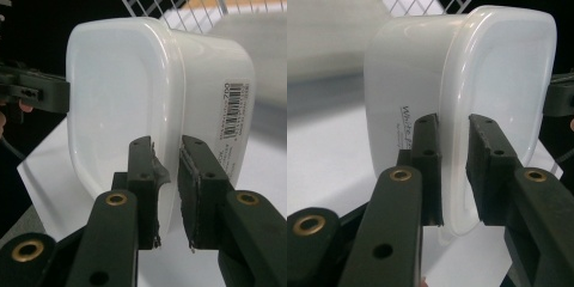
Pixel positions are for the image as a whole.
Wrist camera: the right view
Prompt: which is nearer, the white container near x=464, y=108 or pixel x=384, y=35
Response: The white container near x=464, y=108

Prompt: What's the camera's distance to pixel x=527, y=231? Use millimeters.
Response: About 72 mm

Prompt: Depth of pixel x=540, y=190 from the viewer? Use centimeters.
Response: About 6.9 cm

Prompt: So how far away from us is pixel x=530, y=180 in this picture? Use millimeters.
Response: About 74 mm

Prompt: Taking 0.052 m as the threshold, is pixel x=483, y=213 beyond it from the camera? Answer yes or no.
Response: Yes

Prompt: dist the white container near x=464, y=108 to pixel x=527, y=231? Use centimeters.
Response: About 5.8 cm

